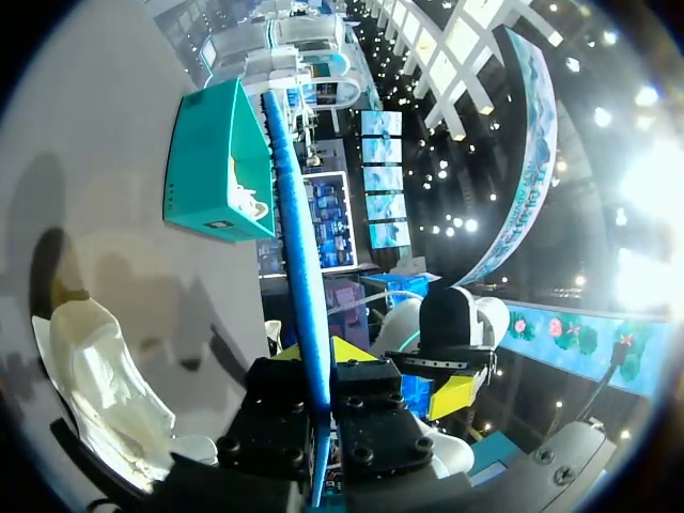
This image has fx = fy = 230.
If you measured from the camera, would the point at x=183, y=373 or the point at x=409, y=70 be closer? Return JSON.
Answer:
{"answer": "point at x=183, y=373"}
Nearer to camera: the point at x=151, y=213, or the point at x=196, y=351? Return JSON.
Answer:
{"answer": "point at x=151, y=213"}
The point at x=512, y=285 closer than the point at x=329, y=83? Return JSON.
Answer:
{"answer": true}
Camera-to-point at x=325, y=177 range? [feet] Roughly is fine. Return JSON.
Answer:
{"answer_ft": 20}
So how far is the point at x=409, y=70 from the point at x=325, y=177? [feet] Roughly is fine. Return JSON.
Answer:
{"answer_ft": 15}
